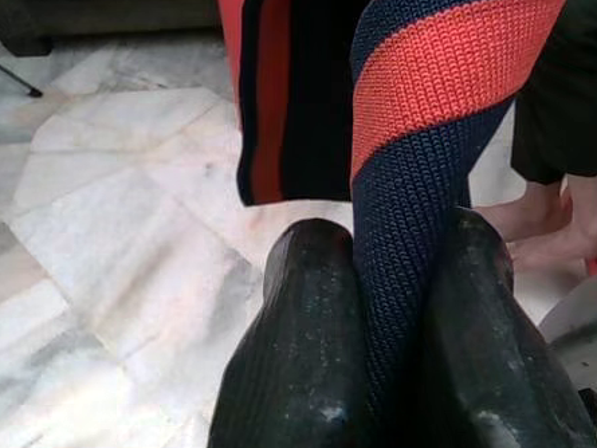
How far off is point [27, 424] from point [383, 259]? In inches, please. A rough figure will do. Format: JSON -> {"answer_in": 45}
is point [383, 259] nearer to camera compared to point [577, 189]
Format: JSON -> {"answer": true}
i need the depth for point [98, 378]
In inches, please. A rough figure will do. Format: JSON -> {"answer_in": 41}
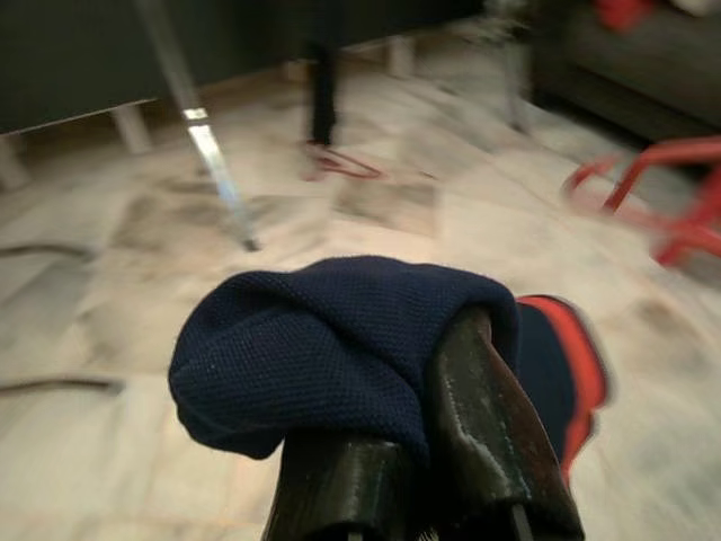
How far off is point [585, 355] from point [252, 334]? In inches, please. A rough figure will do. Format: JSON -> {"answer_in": 6}
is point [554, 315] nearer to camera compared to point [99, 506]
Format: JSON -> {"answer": true}
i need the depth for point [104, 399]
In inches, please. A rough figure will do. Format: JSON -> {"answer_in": 36}
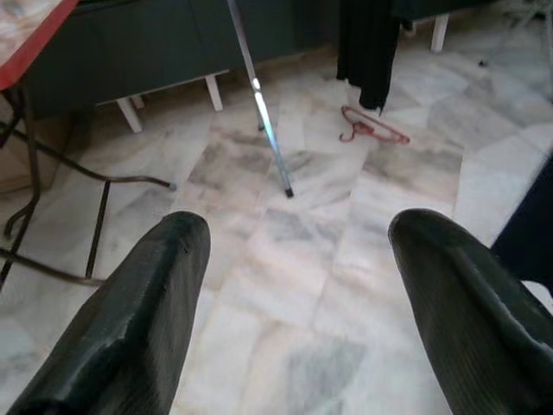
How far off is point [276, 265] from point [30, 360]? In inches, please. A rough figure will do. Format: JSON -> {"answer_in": 26}
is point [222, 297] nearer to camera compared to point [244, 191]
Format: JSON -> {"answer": true}
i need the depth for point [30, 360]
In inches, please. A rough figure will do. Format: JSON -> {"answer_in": 34}
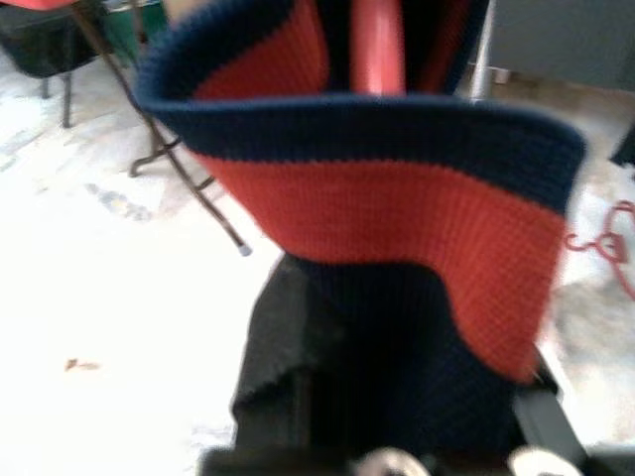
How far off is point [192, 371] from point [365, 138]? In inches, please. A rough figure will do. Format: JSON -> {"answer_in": 36}
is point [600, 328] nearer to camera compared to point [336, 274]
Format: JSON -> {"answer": false}
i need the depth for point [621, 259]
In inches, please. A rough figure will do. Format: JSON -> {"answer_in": 36}
